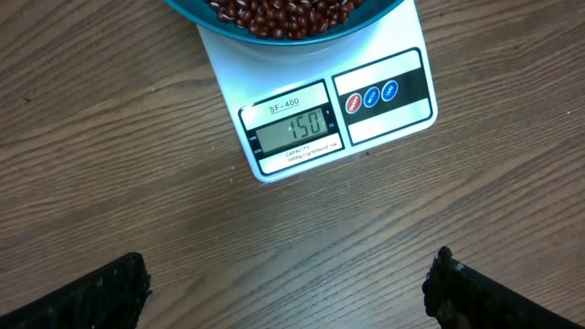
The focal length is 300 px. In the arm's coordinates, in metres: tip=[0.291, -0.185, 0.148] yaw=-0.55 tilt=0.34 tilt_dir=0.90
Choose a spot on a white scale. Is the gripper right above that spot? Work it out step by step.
White scale: pixel (327, 99)
Where the gripper would land: (284, 183)
Error right in the picture: about 0.031 m
Error up in the picture: about 0.068 m
Picture right, in the arm's axes = (cos(yaw), sin(yaw)) = (cos(-0.55), sin(-0.55)) = (0.853, -0.523)
Picture up, in the arm's axes = (-sin(yaw), cos(yaw)) = (0.523, 0.853)
Move = error right * picture right + error up * picture up = 0.031 * (0.853, -0.523) + 0.068 * (0.523, 0.853) = (0.062, 0.042) m
Target = tip + move = (0.291, -0.185) + (0.062, 0.042) = (0.353, -0.143) m
Length of the move = sqrt(0.062^2 + 0.042^2) = 0.075 m
Lined up (within 0.02 m)? 0.075 >= 0.02, so no
